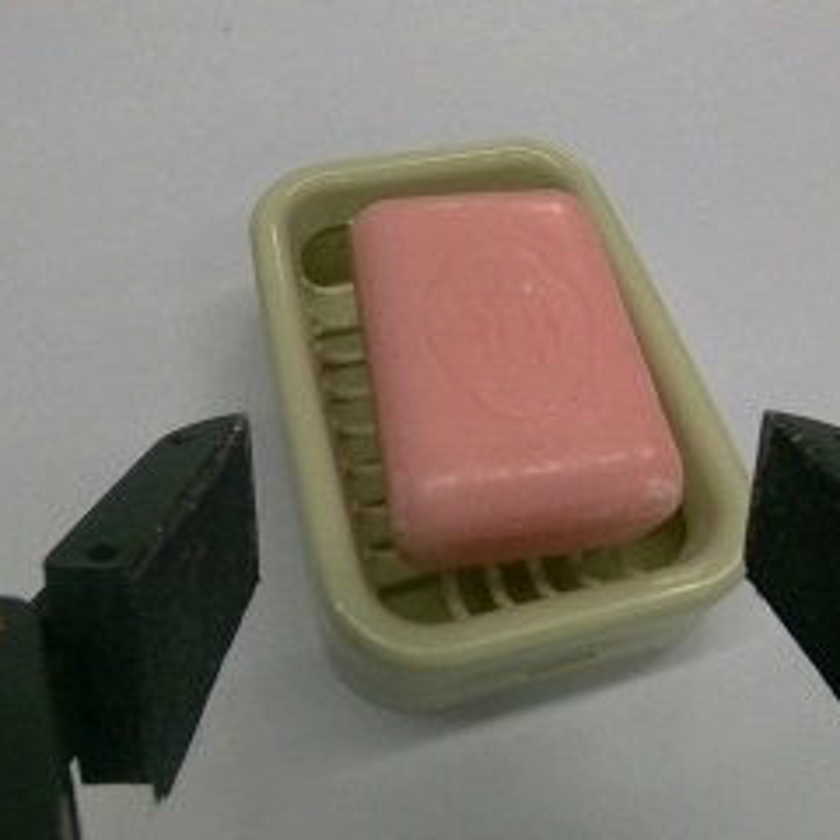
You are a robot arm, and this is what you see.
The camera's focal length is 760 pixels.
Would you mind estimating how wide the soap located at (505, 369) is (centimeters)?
That'd be about 5.1 centimeters.
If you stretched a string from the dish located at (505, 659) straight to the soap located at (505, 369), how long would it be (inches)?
Roughly 2.0 inches in a straight line.
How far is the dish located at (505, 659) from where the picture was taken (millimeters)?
130 millimeters.
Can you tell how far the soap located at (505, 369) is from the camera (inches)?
It's 5.5 inches away.
